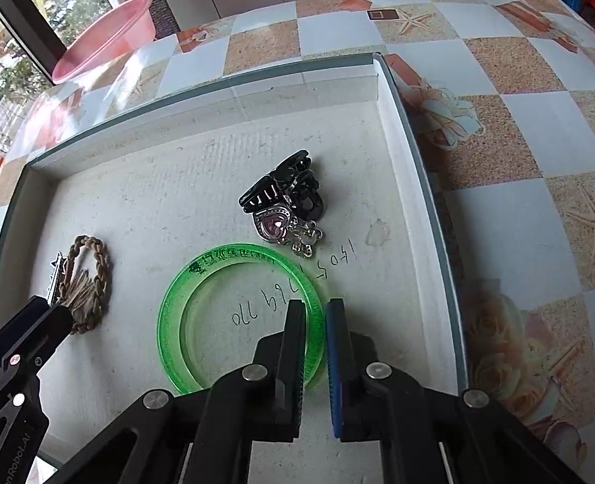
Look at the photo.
> Any purple heart charm in view? True or false?
true
> is there a shallow white tray here
True or false?
true
